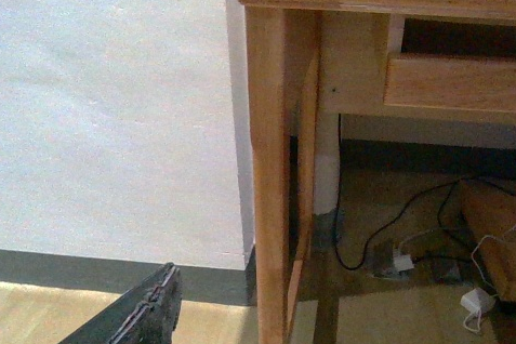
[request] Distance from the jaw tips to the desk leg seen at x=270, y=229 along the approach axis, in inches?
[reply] 14.1
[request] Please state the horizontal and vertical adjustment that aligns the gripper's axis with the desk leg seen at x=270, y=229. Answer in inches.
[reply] left 2.4, then down 9.3
